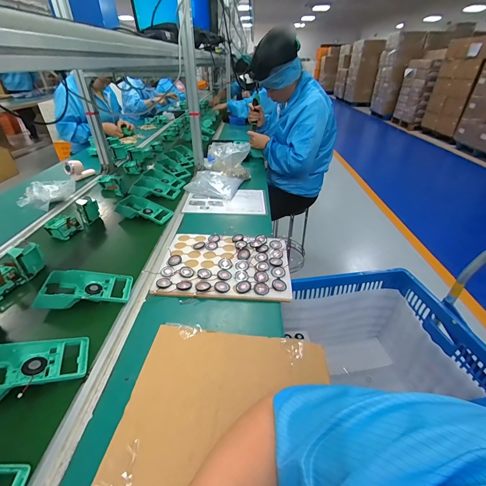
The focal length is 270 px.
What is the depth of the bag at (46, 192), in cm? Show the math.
Opposite edges: (19, 198), (73, 193)
Physical span ≈ 20.6 cm
Span in pixels = sqrt((73 - 19)^2 + (198 - 193)^2) = 54 px
Depth = focal length * physical span / span in pixels = 270 * 20.6 / 54 = 103.0 cm
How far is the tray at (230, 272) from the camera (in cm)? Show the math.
Opposite edges: (156, 274), (291, 281)
Physical span ≈ 34.7 cm
Span in pixels = sqrt((291 - 156)^2 + (281 - 274)^2) = 135 px
Depth = focal length * physical span / span in pixels = 270 * 34.7 / 135 = 69.4 cm
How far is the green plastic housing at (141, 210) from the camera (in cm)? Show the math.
Opposite edges: (117, 203), (171, 217)
Physical span ≈ 19.1 cm
Span in pixels = sqrt((171 - 117)^2 + (217 - 203)^2) = 56 px
Depth = focal length * physical span / span in pixels = 270 * 19.1 / 56 = 92.1 cm
